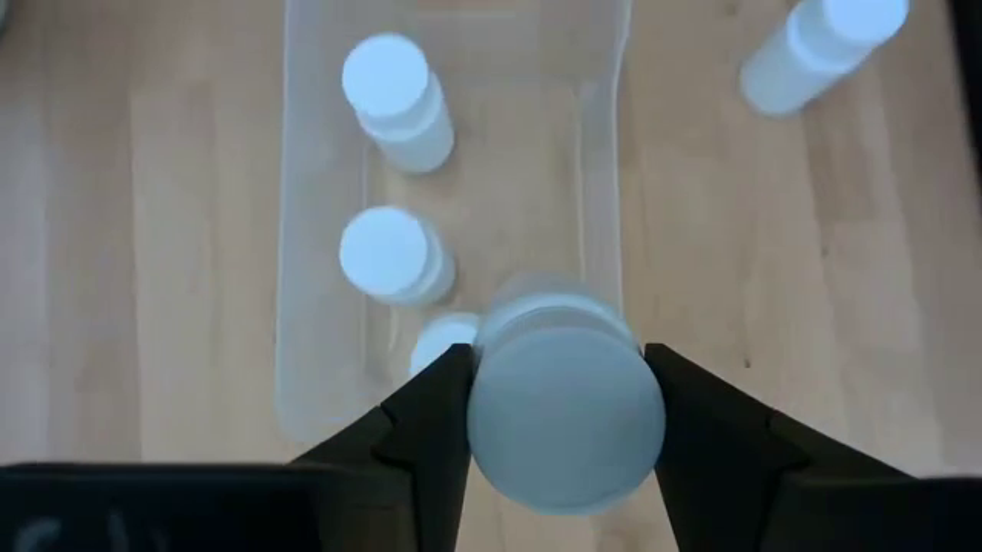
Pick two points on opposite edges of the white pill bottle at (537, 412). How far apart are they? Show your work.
Physical size: about 3.7 cm
Endpoints: (470, 448), (643, 358)
Apparent size = sqrt((643 - 470)^2 + (448 - 358)^2) = 195 px
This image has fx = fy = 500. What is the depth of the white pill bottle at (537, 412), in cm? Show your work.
Distance from the camera = focal length * physical size / apparent size = 500 * 3.7 / 195 = 9.5 cm
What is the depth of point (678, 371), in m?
0.09
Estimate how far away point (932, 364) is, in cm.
27.7
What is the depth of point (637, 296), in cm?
28.0
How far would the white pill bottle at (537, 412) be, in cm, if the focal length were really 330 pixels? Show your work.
Distance from the camera = focal length * physical size / apparent size = 330 * 3.7 / 195 = 6.3 cm
